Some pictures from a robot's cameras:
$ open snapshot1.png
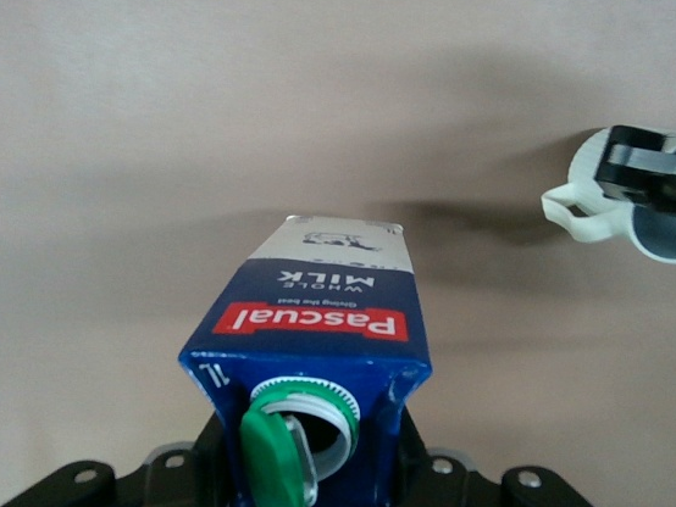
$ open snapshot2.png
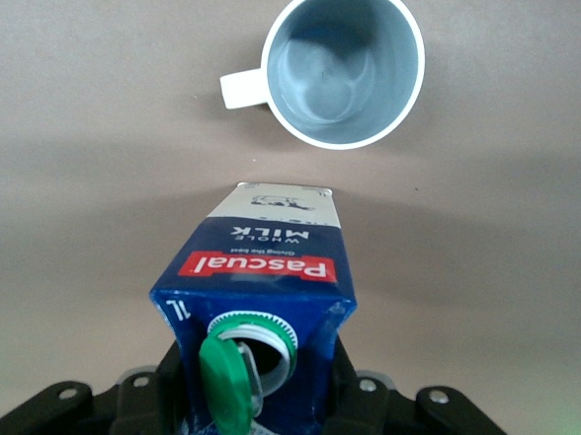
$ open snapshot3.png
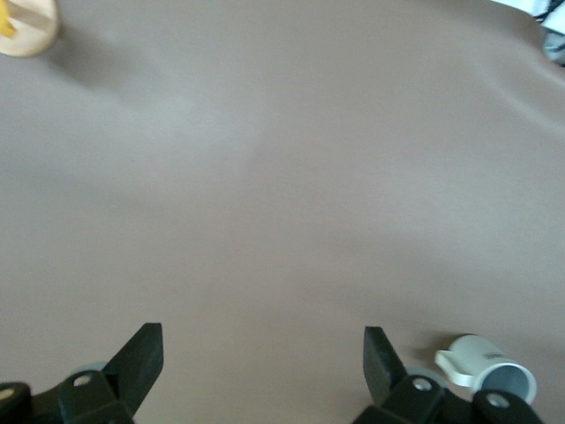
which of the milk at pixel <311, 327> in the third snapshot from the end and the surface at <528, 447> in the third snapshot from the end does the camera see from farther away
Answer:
The surface at <528, 447> in the third snapshot from the end.
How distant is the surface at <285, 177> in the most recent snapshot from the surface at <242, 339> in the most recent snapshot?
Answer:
285 mm.
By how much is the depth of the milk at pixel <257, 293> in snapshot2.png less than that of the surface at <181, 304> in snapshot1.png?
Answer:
354 mm.
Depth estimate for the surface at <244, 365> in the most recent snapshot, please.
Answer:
588 mm.
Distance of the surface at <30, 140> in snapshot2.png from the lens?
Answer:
296 mm.
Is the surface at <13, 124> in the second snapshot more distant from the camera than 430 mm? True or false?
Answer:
False.
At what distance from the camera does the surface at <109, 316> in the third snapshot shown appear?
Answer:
579 mm.
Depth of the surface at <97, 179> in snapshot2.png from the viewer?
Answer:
306 mm.
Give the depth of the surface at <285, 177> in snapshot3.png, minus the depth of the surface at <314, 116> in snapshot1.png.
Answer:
157 mm.
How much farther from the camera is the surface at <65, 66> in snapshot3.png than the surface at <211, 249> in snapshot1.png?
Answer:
88 mm.
